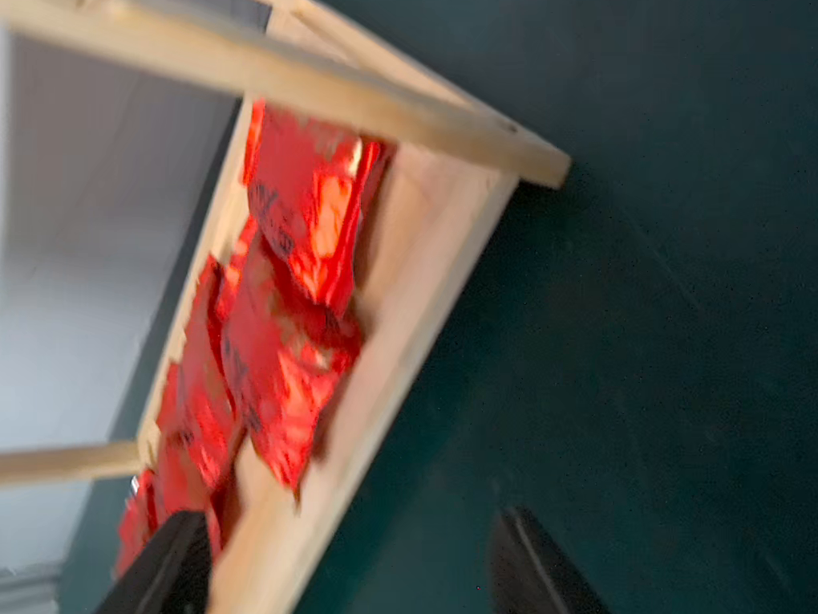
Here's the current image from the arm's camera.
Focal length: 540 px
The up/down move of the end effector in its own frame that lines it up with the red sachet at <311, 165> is 1 in up.
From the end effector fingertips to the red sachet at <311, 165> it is 4 in.
